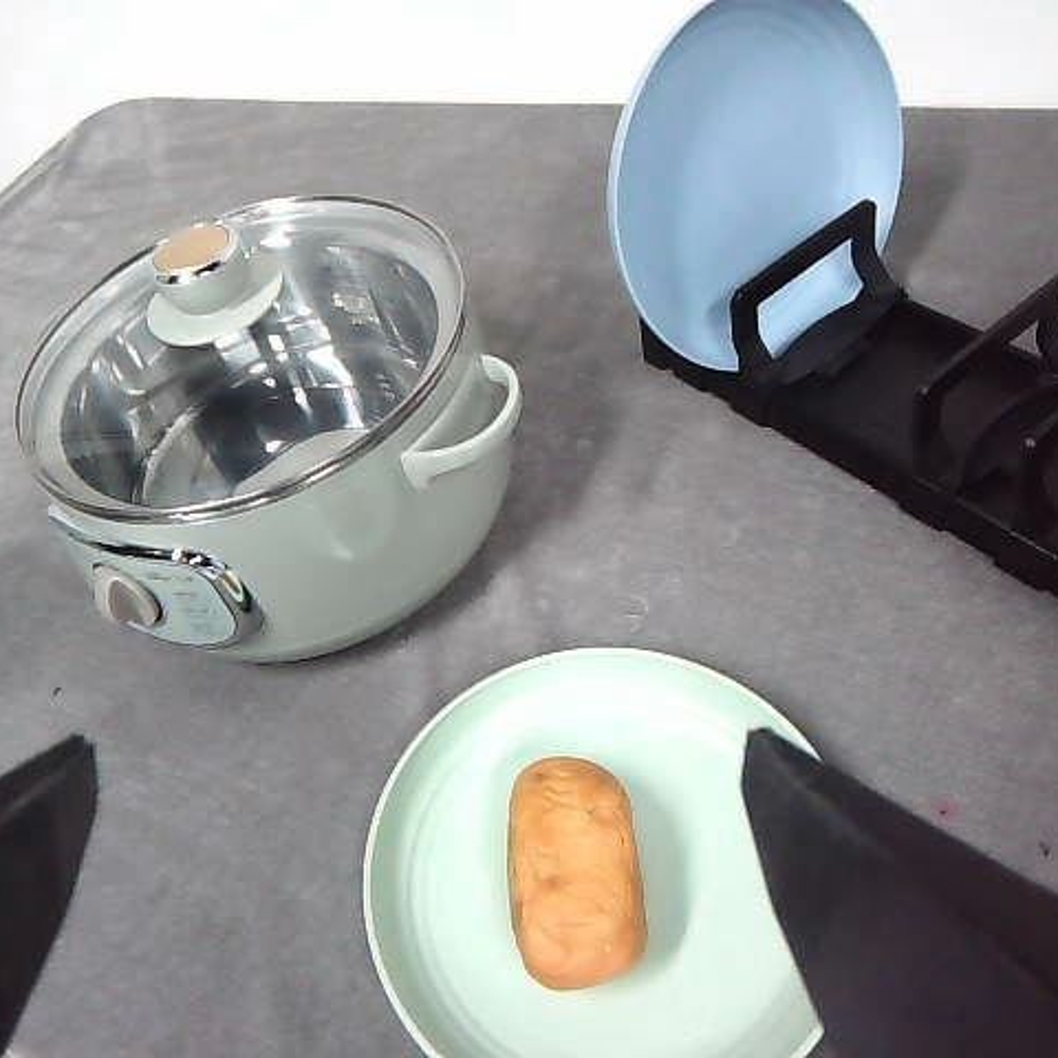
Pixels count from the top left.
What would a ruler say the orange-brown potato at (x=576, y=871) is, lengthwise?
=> 0.085 m
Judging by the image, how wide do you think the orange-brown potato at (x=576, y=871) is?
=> 0.049 m
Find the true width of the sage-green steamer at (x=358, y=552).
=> 0.219 m
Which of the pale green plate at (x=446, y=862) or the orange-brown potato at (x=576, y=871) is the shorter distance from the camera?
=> the orange-brown potato
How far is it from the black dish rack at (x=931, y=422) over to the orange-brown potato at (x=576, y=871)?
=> 0.281 m
